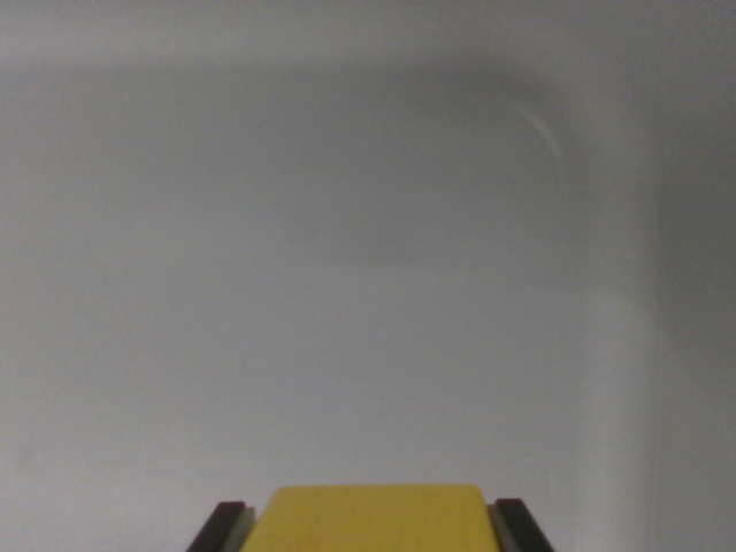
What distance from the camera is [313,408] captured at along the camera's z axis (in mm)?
300

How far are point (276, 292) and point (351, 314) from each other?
3.3 cm

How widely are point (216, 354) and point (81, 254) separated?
0.073m

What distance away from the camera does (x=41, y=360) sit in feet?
1.015

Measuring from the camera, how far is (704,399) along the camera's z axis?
28.2 centimetres

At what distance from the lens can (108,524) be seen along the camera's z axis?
31.1 cm

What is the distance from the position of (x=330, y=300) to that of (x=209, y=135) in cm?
8.6

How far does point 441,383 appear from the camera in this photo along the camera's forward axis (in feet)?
0.964

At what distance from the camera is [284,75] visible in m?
0.292

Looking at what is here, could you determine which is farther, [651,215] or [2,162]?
[2,162]

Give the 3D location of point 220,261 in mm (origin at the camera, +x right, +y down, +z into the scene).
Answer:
(-65, -9, 299)

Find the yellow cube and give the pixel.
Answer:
(375, 518)

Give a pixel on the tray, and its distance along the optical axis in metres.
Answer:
(345, 288), 0.295 metres

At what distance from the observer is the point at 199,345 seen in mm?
303

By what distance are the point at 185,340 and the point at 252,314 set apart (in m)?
0.031

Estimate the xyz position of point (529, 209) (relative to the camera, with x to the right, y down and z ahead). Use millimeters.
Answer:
(64, -30, 286)

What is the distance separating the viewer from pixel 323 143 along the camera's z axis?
292mm
